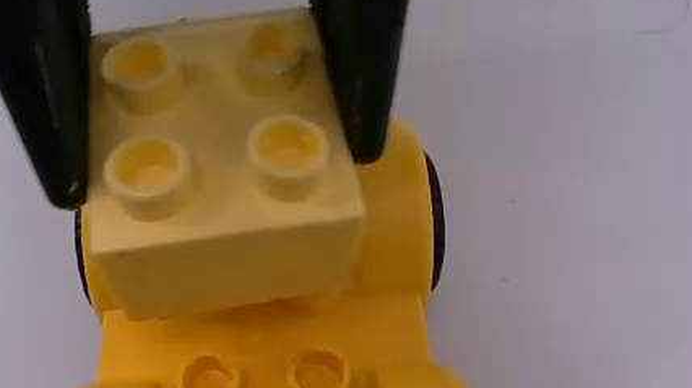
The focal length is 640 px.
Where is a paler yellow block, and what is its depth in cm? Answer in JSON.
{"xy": [226, 202], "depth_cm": 7.5}
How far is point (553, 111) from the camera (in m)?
0.149
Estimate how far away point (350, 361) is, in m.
0.095
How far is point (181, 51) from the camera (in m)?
0.083
